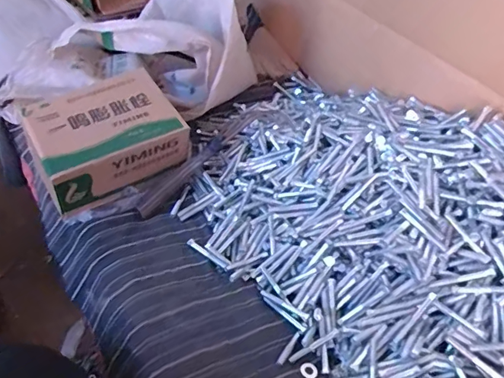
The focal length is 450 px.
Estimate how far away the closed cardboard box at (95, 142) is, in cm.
58.4
